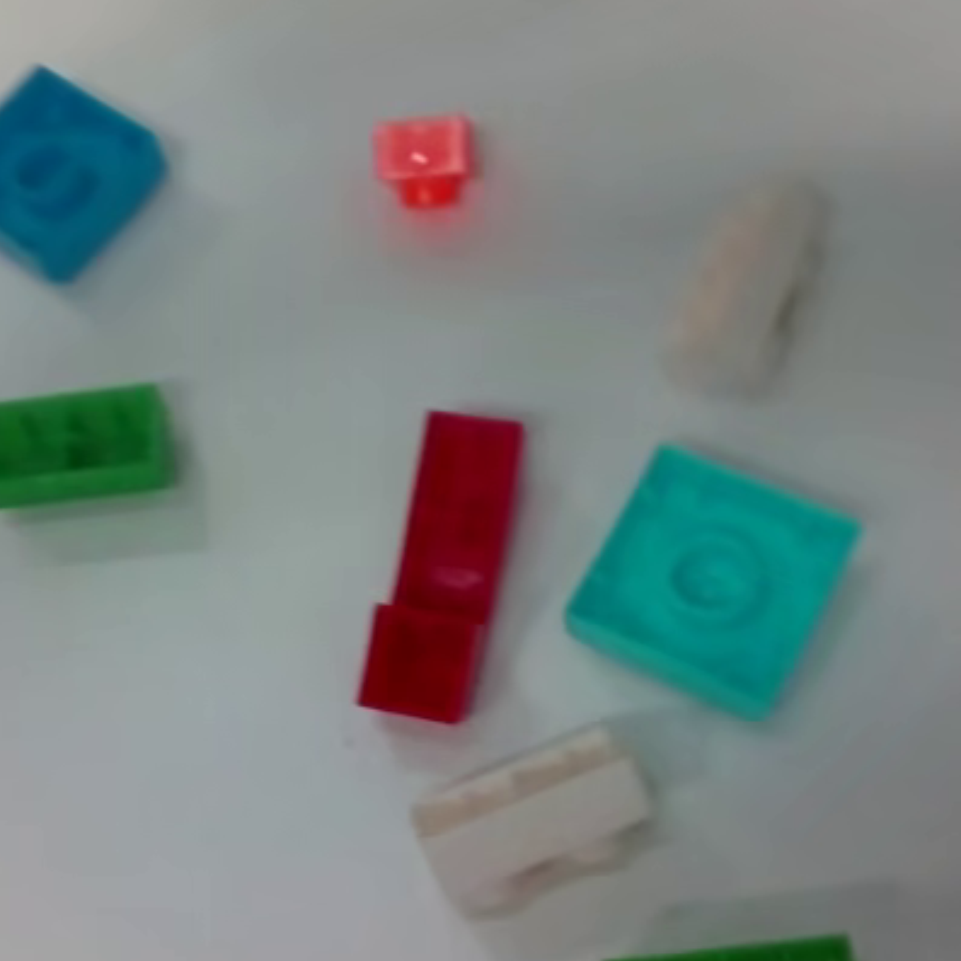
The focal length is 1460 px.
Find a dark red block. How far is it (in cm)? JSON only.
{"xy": [444, 565], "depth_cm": 22.4}
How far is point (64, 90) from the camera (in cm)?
28.0
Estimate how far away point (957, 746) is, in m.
0.21
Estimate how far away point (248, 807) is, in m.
0.22
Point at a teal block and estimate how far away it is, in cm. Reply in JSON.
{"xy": [715, 582], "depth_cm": 21.4}
